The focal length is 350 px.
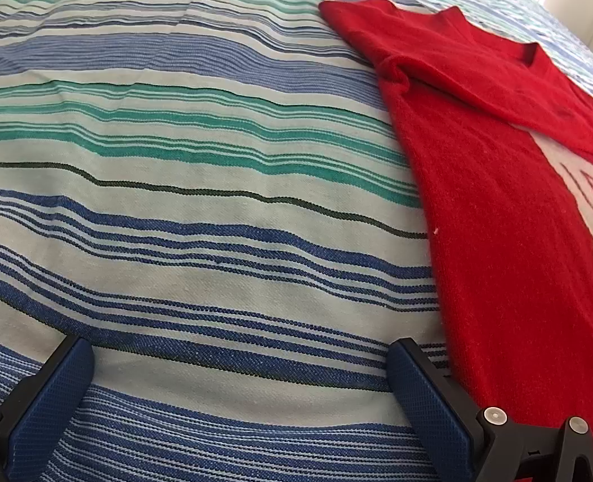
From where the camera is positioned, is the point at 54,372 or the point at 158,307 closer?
the point at 54,372

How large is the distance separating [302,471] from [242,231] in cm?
7.2

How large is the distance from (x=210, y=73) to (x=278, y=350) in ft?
0.46

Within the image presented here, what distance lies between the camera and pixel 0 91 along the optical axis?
135 millimetres

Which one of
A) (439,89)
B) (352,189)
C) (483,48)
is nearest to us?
(352,189)

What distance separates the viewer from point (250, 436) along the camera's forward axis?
0.07 metres

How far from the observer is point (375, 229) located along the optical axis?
0.12 m

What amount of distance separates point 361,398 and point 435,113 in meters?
0.14

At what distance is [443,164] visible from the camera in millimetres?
140

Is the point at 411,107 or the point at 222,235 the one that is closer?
the point at 222,235

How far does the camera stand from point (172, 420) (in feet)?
0.24

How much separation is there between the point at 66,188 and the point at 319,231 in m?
0.09

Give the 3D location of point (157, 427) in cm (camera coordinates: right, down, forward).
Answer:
(-3.2, 4.6, 7.2)

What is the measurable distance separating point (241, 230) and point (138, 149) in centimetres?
5.5

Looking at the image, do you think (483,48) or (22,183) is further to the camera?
(483,48)

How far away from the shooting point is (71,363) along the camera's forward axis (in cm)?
7.1

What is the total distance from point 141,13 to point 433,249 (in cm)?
24.5

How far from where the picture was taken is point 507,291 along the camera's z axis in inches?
4.33

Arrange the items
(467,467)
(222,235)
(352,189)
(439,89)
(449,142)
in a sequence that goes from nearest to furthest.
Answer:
(467,467) → (222,235) → (352,189) → (449,142) → (439,89)

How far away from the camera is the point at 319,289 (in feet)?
0.33

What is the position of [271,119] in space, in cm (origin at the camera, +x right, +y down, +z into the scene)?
(-1.0, -5.2, 14.5)

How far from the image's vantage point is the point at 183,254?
0.10 meters

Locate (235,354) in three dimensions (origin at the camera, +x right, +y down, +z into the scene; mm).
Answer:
(-15, 29, 86)
